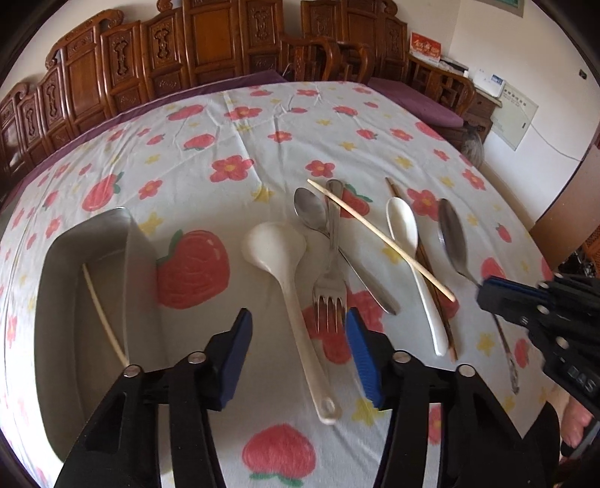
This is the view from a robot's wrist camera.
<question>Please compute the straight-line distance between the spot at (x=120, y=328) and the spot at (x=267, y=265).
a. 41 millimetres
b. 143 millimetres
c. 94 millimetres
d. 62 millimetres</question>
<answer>b</answer>
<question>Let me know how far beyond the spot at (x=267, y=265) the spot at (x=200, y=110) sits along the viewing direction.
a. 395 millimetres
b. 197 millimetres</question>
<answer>b</answer>
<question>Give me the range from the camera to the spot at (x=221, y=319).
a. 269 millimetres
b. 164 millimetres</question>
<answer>b</answer>
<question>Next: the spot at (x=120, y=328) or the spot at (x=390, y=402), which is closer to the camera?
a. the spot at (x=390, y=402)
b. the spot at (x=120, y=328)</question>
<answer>a</answer>
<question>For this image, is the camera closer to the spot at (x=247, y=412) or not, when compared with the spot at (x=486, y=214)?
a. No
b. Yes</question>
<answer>b</answer>
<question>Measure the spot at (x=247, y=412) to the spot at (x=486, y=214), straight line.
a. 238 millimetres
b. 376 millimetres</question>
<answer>b</answer>
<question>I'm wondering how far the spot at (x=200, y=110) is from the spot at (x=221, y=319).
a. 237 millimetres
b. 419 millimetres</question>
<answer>b</answer>
